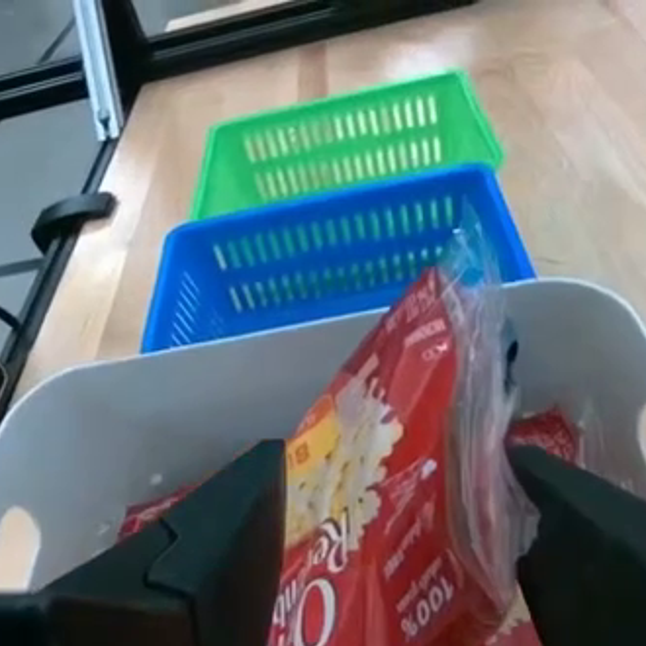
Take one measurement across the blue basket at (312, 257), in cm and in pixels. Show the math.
Real size ~ 15.2 cm
Edges: (155, 288), (511, 218)
Size in pixels = sqrt((511 - 155)**2 + (288 - 218)**2) = 363 px
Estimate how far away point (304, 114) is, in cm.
38.1
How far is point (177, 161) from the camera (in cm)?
49.1
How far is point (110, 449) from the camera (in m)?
0.227
